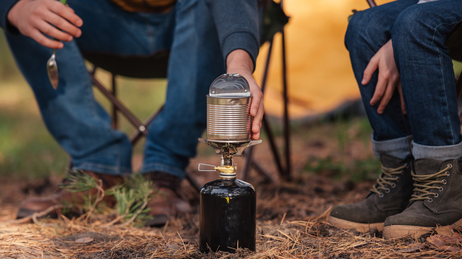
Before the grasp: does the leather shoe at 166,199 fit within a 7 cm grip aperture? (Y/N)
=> N.
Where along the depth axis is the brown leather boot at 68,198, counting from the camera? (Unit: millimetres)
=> About 1626 mm.
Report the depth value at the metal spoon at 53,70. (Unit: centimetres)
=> About 152.8 cm.
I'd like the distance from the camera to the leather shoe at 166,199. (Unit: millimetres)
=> About 1622 mm.
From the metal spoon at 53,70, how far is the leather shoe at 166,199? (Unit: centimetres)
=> About 39.8 cm.
